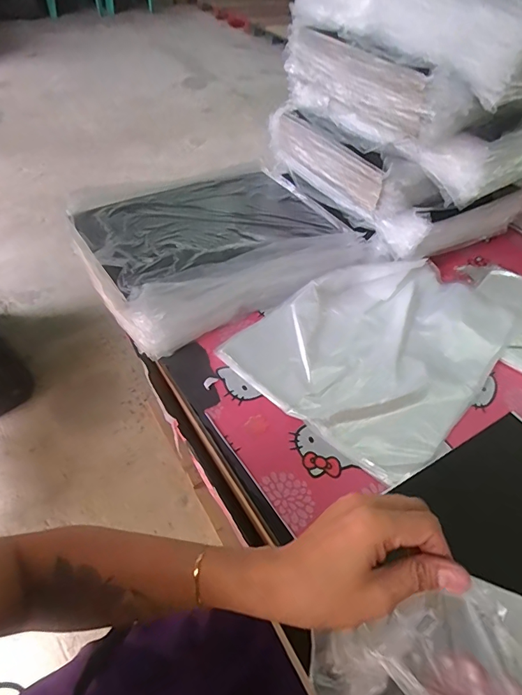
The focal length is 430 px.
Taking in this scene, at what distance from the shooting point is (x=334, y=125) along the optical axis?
29.52 inches

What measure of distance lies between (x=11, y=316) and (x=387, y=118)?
176.9cm

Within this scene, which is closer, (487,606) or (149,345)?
(487,606)

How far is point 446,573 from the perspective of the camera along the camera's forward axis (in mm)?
269

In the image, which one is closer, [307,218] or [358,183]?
[358,183]

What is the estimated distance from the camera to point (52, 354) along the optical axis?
1.699 m

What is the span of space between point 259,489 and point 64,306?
5.758 ft

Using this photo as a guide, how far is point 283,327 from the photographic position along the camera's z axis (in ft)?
2.102

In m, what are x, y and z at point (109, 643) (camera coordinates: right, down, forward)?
(-0.176, 0.345, 0.498)

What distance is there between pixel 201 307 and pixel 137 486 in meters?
0.967

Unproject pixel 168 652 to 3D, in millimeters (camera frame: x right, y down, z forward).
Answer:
(-110, 361, 506)

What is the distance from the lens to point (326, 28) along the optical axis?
665 millimetres

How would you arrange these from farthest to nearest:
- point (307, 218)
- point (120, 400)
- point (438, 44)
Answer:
point (120, 400) → point (307, 218) → point (438, 44)

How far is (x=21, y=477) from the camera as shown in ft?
4.554

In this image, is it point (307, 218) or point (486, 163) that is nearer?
point (486, 163)

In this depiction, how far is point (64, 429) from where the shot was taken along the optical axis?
151.3 cm

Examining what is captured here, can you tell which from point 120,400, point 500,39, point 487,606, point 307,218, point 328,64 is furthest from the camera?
point 120,400

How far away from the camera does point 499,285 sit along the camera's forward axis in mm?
752

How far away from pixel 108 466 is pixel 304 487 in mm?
1109

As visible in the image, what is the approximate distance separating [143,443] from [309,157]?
1114 mm

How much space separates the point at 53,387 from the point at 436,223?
1.460 meters

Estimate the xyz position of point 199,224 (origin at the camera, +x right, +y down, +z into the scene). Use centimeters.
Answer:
(-10.0, -20.0, 69.6)

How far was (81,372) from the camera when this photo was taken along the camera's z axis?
167.3cm
